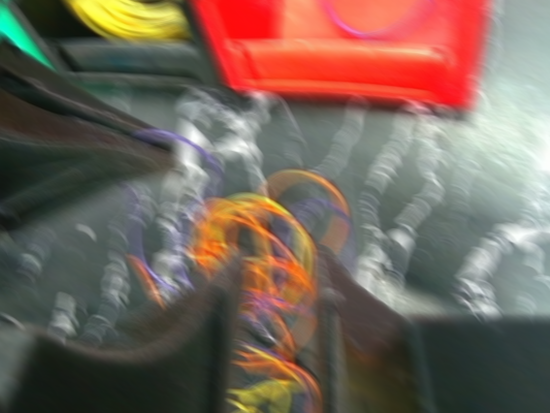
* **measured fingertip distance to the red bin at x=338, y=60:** 10.0 cm.
